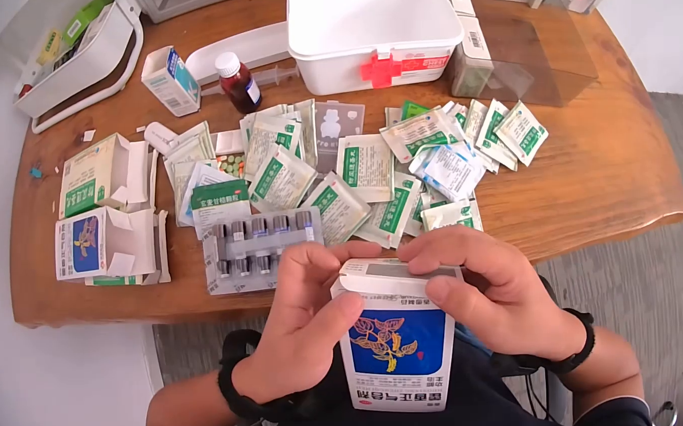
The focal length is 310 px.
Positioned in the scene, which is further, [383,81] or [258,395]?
[383,81]

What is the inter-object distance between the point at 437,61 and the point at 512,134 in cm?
14.6

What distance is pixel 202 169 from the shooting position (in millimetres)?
379

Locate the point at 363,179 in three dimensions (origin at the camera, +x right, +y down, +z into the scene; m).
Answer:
(0.025, -0.039, 0.358)

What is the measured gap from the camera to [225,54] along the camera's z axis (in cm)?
32.1

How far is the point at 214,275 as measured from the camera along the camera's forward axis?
1.145ft

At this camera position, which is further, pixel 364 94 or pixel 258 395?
pixel 364 94

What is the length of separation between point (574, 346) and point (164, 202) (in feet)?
1.668

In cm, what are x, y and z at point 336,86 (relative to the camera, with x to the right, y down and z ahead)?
(-1.0, -15.9, 36.9)

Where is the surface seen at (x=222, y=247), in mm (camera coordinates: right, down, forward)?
(-137, 41, 334)

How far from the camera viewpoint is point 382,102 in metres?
0.407

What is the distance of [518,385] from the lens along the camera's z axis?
2.882ft

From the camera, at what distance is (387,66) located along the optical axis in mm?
328

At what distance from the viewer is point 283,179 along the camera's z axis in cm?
36.4

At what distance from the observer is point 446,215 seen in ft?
1.134

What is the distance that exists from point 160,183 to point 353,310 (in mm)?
363

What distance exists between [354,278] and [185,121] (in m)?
0.386

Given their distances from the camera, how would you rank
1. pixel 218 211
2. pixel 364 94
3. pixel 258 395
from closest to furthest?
pixel 258 395 → pixel 218 211 → pixel 364 94

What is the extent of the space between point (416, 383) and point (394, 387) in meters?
0.020

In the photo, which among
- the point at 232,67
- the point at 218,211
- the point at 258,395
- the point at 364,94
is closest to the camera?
the point at 258,395

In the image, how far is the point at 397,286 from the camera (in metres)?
0.200

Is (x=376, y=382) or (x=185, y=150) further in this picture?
(x=185, y=150)

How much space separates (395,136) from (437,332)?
0.236m
